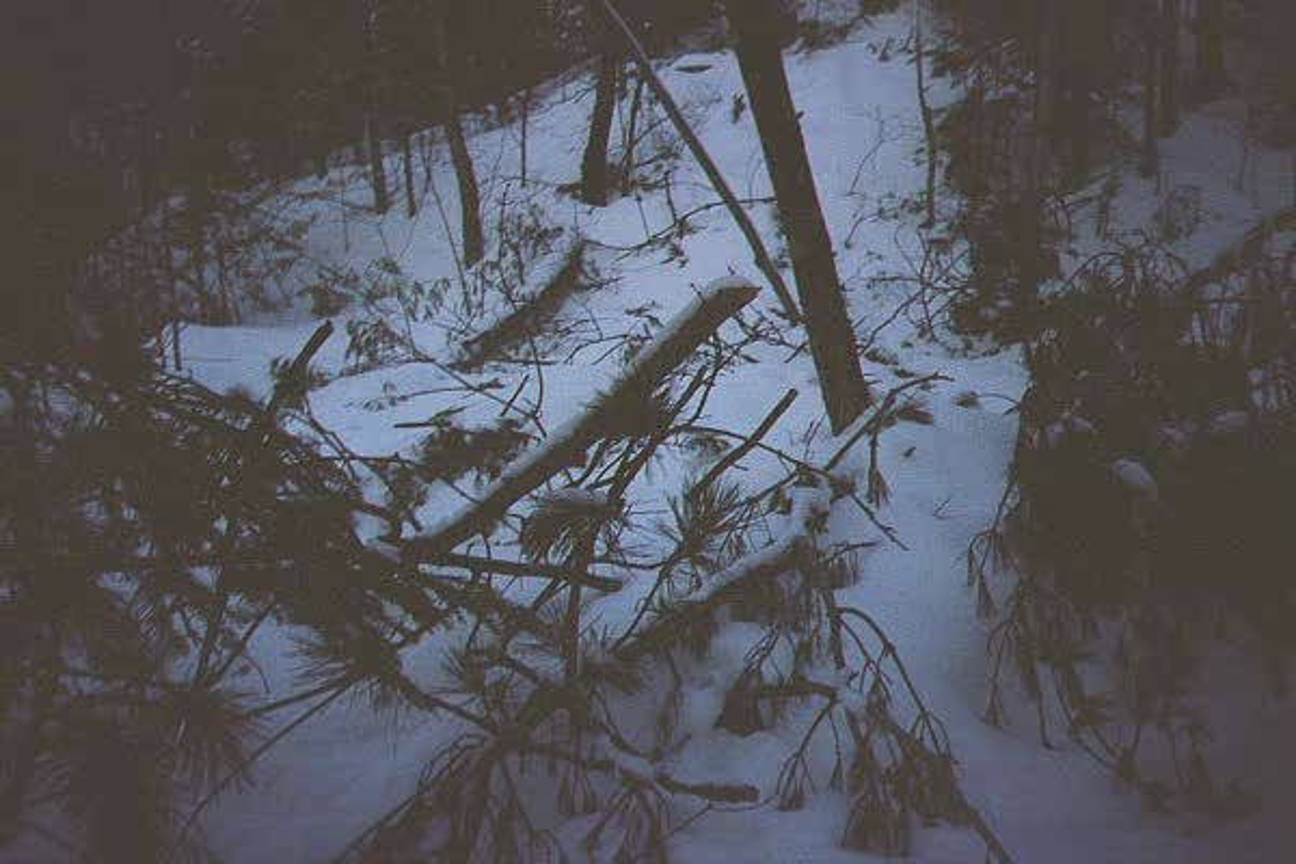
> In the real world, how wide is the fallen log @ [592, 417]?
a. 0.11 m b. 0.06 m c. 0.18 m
a
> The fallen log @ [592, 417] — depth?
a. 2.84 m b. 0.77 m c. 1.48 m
a
